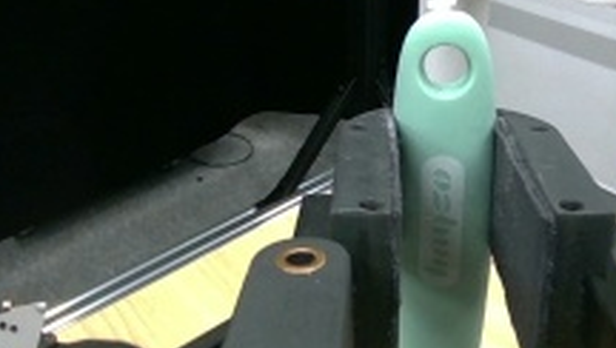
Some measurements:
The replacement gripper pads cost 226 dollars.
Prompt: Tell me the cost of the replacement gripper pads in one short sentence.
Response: The replacement gripper pads cost 226 dollars.

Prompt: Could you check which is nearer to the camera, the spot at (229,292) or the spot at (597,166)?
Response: the spot at (229,292)

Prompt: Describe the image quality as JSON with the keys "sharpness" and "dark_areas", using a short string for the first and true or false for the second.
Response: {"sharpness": "slightly blurry", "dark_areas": true}

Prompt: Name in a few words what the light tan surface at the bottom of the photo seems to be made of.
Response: Wood or wood-look material

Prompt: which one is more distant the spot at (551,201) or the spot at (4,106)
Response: the spot at (4,106)

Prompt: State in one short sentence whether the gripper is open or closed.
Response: The gripper is closed around a green object.

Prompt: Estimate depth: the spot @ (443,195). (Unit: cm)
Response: approx. 10.7 centimeters

